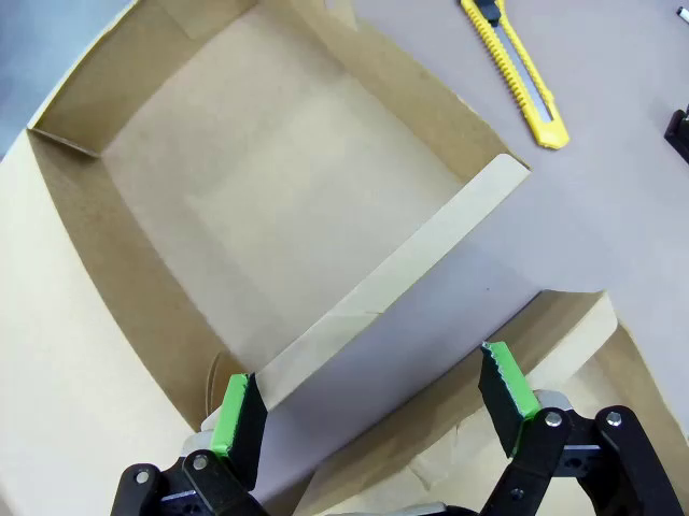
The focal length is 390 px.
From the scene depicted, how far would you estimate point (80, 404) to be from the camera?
16.0 centimetres

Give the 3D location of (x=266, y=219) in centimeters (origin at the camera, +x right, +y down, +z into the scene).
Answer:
(-5.0, -2.8, 24.6)

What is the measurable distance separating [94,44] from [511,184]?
25.5 cm

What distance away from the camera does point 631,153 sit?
0.22 metres

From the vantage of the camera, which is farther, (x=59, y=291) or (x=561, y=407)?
(x=59, y=291)

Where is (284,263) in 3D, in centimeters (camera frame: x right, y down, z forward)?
(-3.7, 0.0, 24.3)

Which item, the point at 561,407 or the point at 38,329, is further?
the point at 38,329

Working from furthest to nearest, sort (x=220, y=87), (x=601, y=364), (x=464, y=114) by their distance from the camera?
(x=220, y=87)
(x=601, y=364)
(x=464, y=114)

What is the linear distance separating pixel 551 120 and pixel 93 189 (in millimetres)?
314

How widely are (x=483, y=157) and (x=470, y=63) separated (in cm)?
10.7

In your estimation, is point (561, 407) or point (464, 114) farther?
point (464, 114)

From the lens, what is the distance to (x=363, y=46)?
0.19 metres

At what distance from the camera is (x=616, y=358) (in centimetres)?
18.5

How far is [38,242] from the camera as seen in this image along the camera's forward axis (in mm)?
174

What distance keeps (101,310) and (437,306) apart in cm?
18.9

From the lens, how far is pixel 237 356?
24.4 cm

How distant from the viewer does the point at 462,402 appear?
0.531 ft

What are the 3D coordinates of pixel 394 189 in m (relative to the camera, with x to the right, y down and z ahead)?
(0.031, -0.046, 0.237)

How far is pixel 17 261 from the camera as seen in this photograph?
6.75 inches

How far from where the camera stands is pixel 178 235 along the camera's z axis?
25.3cm

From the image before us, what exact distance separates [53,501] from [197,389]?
0.12 meters

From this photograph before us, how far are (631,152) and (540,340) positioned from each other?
0.18 meters

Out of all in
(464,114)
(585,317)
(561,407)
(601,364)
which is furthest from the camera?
(601,364)
